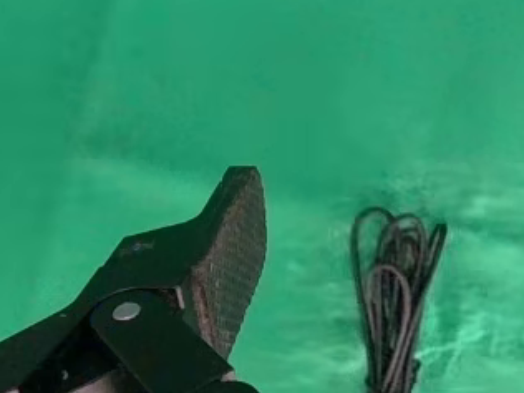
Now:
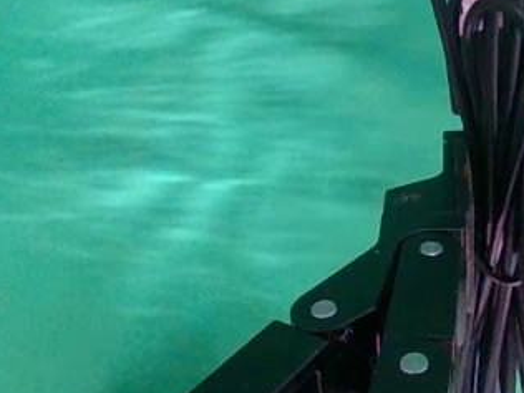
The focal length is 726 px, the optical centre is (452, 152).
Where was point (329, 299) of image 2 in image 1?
on the gripper
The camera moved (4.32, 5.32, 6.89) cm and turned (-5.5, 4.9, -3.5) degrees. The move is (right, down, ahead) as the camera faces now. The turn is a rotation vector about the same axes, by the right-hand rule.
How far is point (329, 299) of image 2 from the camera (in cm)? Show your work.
Same point in image 1: it moves with the camera, so can't triangulate
Depth by eye ≈ 10.4 cm
